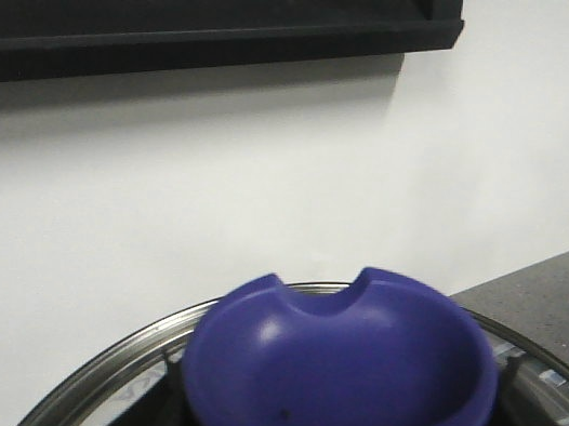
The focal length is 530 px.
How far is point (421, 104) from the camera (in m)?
0.51
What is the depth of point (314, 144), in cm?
46.8
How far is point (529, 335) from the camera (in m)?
0.59
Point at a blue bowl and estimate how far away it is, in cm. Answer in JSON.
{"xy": [351, 391], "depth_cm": 10.6}
